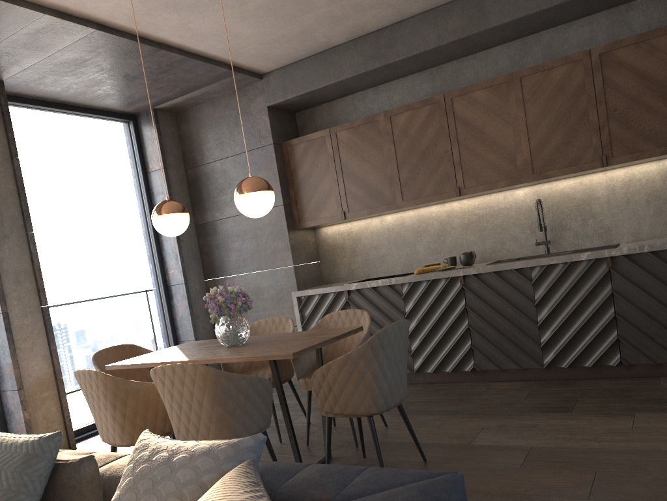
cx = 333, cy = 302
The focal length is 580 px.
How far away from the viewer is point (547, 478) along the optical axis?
277 centimetres

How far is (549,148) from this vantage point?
14.6ft

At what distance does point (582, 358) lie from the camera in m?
4.36

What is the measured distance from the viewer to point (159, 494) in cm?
161

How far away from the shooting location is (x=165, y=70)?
4.88 meters

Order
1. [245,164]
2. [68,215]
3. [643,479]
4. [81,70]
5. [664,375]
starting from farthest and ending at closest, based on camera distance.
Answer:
[245,164], [68,215], [81,70], [664,375], [643,479]

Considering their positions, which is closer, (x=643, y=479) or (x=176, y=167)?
(x=643, y=479)

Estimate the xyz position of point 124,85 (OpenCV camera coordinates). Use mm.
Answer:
(-1851, -1920, 5085)

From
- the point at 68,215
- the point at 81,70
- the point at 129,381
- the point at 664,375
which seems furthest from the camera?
the point at 68,215

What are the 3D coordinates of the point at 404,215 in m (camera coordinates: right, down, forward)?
(0.68, -0.84, 5.52)

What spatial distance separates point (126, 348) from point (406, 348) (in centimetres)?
228

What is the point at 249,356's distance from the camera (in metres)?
3.04

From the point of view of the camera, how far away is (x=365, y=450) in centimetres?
358

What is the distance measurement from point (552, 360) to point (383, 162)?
7.33ft

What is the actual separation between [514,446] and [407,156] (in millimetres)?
2797

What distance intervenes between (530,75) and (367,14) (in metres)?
1.36

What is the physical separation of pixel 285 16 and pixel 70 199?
2566 mm

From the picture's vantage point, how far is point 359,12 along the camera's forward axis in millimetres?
4478

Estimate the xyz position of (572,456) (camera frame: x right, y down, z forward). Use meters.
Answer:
(1.24, 0.79, 2.98)

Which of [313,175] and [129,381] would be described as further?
[313,175]

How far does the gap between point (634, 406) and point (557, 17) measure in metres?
2.96

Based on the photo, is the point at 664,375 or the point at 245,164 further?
the point at 245,164

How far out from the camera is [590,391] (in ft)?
13.3
